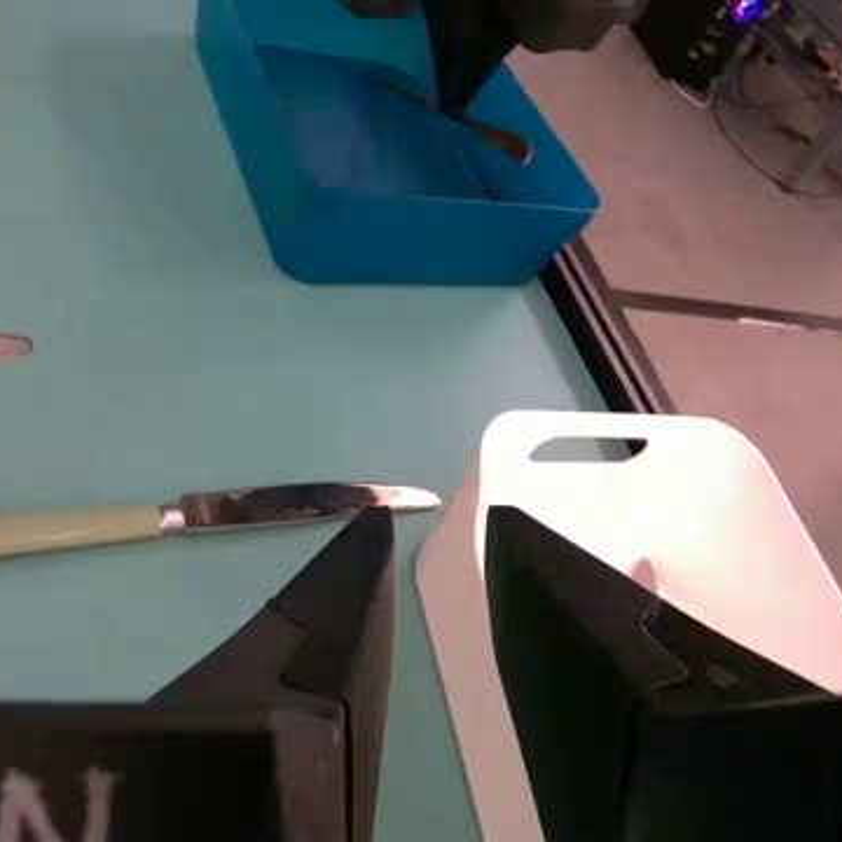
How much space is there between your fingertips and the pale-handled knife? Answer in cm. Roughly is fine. About 20 cm
